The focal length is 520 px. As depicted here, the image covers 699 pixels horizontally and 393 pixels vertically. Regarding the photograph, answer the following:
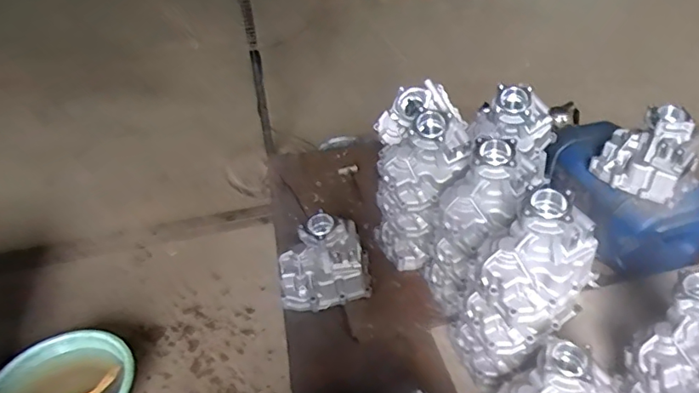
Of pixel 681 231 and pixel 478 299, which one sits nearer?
pixel 478 299

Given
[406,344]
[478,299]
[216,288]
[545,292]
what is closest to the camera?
[545,292]

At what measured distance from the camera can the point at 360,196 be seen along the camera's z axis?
1.812m

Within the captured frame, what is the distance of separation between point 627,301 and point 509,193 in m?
0.516

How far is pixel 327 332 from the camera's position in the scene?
1.302 m

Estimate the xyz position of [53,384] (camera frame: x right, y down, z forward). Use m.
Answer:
(-0.868, 0.551, 1.607)

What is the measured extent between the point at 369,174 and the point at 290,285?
2.145 ft

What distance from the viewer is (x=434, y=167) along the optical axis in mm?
1292

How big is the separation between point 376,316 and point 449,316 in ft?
0.744

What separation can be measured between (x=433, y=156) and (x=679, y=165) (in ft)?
2.020

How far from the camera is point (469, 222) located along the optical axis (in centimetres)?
116.0

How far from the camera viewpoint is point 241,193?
2.659 meters

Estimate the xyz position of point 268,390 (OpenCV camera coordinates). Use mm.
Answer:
(-257, 622, 1708)

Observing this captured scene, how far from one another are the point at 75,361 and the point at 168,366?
0.904 ft

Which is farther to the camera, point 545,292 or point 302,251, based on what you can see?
point 302,251

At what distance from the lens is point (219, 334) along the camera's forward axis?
185.1cm

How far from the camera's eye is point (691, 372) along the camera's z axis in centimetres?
96.6

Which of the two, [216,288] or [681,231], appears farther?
[216,288]

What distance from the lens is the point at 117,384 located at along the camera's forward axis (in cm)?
159.8

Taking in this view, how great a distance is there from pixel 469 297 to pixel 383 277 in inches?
14.90

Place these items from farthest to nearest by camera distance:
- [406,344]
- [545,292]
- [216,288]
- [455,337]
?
1. [216,288]
2. [406,344]
3. [455,337]
4. [545,292]

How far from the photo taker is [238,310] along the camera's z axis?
6.549ft

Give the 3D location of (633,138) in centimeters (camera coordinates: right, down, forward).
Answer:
(76.0, -15.5, 135.4)
